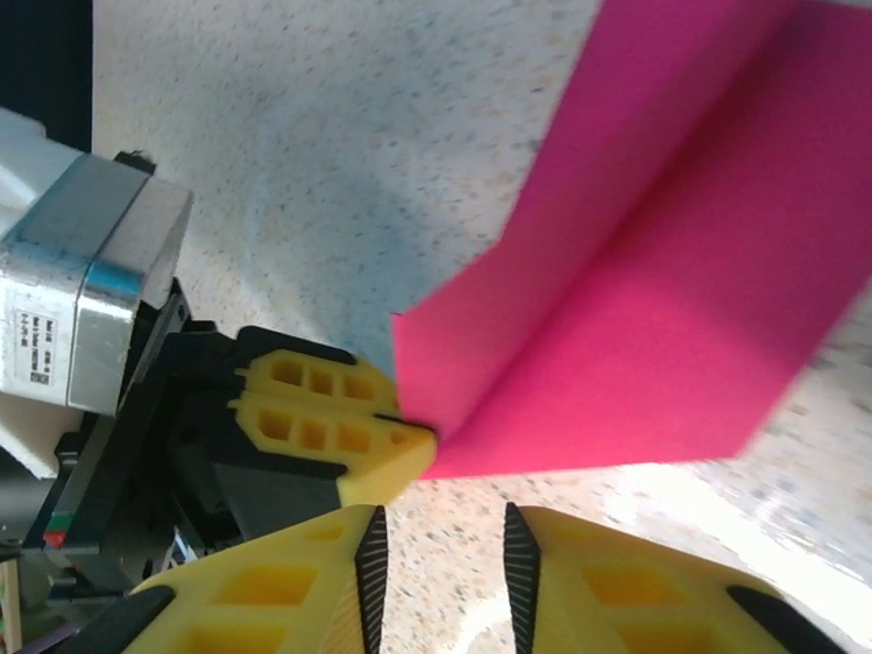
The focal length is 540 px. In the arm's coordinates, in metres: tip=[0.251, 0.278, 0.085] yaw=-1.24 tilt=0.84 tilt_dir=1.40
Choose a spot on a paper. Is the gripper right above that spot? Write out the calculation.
Paper: pixel (642, 274)
Spot straight below the gripper: (643, 435)
Offset right in the picture ≈ -0.001 m
Offset up in the picture ≈ 0.045 m
Picture right, in the arm's axes = (cos(yaw), sin(yaw)) = (cos(-1.24), sin(-1.24)) = (0.325, -0.946)
Picture up, in the arm's axes = (-sin(yaw), cos(yaw)) = (0.946, 0.325)
Move = offset right × picture right + offset up × picture up = -0.001 × (0.325, -0.946) + 0.045 × (0.946, 0.325) = (0.042, 0.016) m
New position = tip + move = (0.251, 0.278) + (0.042, 0.016) = (0.293, 0.294) m
Length of the move = √(0.042² + 0.016²) = 0.045 m
Lined up (within 0.02 m)? 0.045 ≥ 0.02, so no
